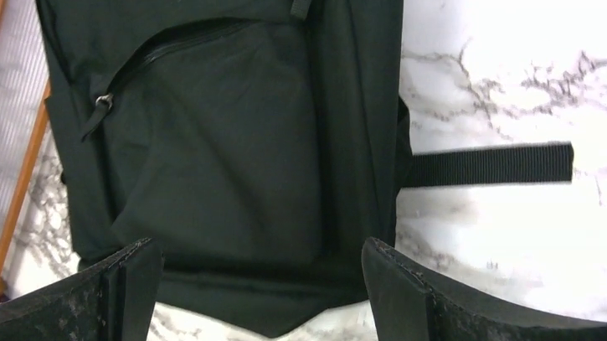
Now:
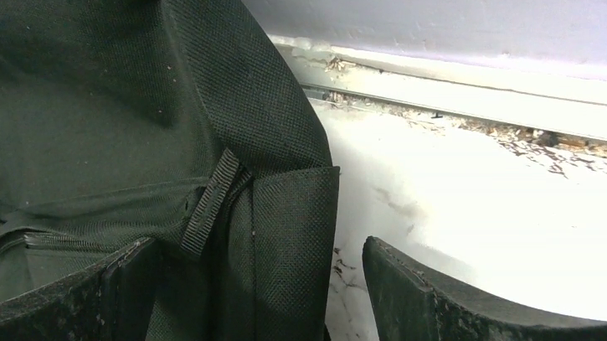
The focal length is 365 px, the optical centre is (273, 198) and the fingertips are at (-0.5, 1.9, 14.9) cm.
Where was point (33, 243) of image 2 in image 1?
[155, 56]
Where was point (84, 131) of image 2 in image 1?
out of view
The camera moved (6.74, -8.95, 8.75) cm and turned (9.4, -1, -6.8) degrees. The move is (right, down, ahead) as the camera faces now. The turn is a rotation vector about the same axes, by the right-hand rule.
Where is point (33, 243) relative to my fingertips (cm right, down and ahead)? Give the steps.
Same point in image 1: (155, 56)
Lens distortion: small
Without the rotation = (155, 56) rotated by (-9.4, 1, 6.8) degrees = (181, 110)
Disparity in x = 181 - 33 = 148 px
Pixels from centre = 181 - 273 = -92 px
Depth = (focal length * move right - pixels from centre * move ahead) / disparity = (365 * 6.74 - (-92) * 8.75) / 148 = (2460.1 - (-805)) / 148 = 3265.1 / 148 = 22.1 cm
Right of the camera ~ -14.8 cm
Down from the camera ~ 2.7 cm
Offset = (right, down, depth) - fingertips = (-14.8, 2.7, 22.1) - (-0.5, 1.9, 14.9) = (-14.3, 0.8, 7.2) cm
Between the fingers? no
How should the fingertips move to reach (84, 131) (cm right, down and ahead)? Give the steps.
Same point in image 1: out of view, so can't triangulate
Depth ~ 21.1 cm
Right of the camera ~ -11.1 cm
Down from the camera ~ -3.9 cm
Offset = (right, down, depth) - fingertips = (-11.1, -3.9, 21.1) - (-0.5, 1.9, 14.9) = (-10.6, -5.8, 6.2) cm
Between the fingers? no
